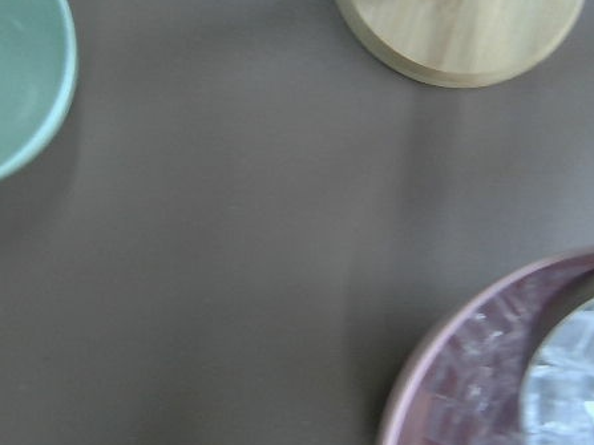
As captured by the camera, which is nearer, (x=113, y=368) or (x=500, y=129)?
(x=113, y=368)

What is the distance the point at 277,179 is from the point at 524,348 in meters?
0.151

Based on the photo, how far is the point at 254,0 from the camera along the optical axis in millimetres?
342

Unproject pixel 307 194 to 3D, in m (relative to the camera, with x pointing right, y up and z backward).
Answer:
(0.006, 0.015, -0.337)

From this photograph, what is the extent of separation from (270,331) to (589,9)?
26.1 centimetres

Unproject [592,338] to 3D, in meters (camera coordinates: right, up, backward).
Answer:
(0.116, -0.045, -0.244)

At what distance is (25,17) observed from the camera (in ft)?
1.014

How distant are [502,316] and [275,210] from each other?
0.130 metres

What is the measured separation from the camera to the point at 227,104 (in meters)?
0.337

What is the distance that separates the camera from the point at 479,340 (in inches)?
10.91

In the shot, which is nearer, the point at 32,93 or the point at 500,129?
the point at 32,93

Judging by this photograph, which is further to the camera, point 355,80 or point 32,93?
point 355,80

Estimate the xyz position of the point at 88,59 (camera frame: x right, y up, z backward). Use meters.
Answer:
(-0.114, 0.090, -0.333)

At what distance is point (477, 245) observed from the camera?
0.343m

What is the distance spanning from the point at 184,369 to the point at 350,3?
0.714 feet

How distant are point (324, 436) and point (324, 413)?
0.46 inches

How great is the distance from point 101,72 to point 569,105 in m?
0.264

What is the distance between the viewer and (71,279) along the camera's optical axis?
32.5 centimetres

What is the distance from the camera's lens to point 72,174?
1.078 feet

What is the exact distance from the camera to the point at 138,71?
1.098ft

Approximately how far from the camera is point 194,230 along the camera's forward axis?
0.332m
